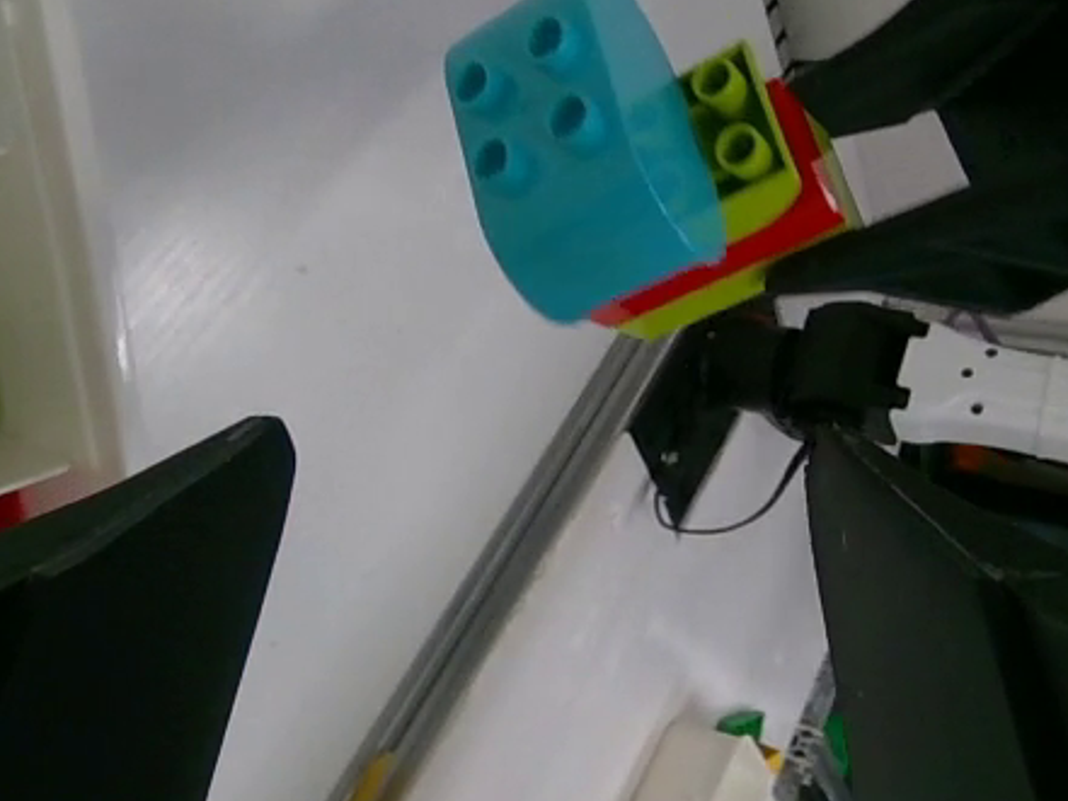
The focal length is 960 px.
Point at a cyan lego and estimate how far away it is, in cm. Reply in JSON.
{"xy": [589, 177], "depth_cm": 16.0}
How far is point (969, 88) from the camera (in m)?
0.25
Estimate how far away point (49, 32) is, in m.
0.22
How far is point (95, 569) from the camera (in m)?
0.09
